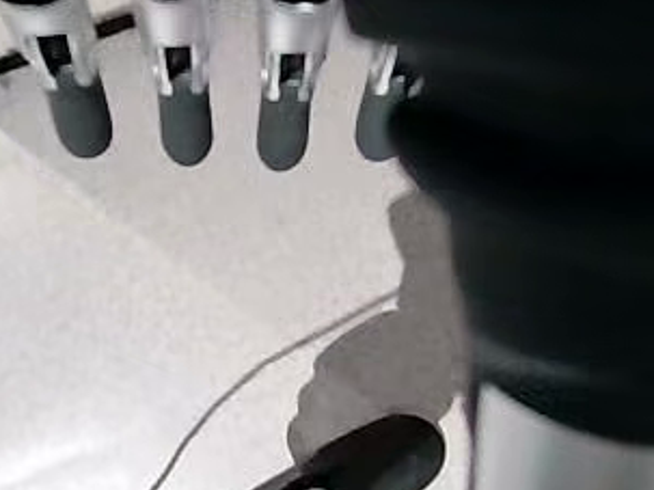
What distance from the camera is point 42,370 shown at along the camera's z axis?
0.56 meters

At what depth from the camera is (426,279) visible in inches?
23.46

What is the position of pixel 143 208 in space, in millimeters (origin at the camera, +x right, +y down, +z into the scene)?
(-172, -34, 625)

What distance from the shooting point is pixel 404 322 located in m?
0.58

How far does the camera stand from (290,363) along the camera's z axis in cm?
57.4

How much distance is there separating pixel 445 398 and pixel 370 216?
17.4cm

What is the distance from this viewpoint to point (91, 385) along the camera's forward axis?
561mm

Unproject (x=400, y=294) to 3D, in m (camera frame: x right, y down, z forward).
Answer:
(0.063, 0.045, 0.595)

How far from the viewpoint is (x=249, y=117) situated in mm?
657

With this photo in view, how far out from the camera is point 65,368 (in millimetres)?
564

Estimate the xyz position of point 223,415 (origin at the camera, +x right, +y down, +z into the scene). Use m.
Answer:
(-0.089, 0.147, 0.556)

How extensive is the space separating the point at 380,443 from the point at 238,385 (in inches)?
5.25

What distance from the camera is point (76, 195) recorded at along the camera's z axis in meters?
0.63

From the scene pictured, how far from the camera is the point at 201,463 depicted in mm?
538
